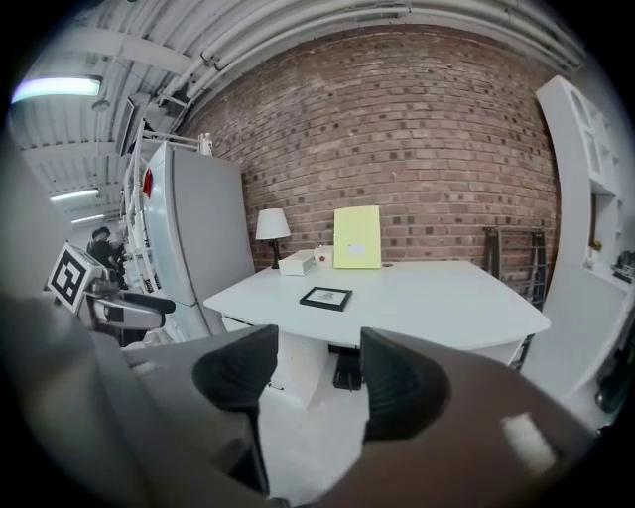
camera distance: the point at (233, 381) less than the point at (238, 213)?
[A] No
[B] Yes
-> B
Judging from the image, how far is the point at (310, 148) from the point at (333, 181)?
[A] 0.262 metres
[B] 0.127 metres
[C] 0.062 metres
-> A
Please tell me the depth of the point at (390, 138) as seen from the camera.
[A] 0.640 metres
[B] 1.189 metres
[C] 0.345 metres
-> A
